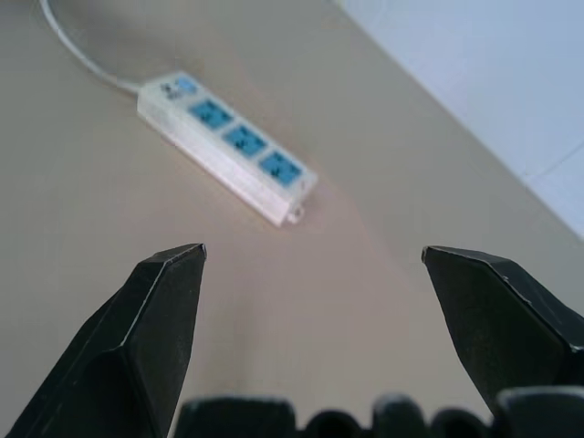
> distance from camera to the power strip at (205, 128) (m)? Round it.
0.29 m
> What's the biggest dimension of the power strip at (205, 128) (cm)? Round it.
16 cm
